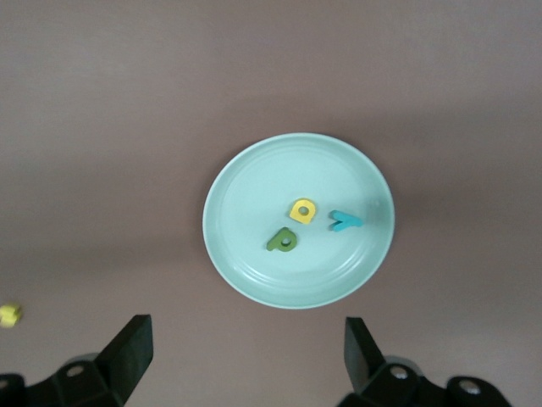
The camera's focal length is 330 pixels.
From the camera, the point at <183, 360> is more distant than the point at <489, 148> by 94 millimetres.
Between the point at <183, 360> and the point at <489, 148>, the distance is 447 millimetres.
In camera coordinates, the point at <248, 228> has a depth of 363 millimetres.
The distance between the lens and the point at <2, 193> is 354 millimetres.
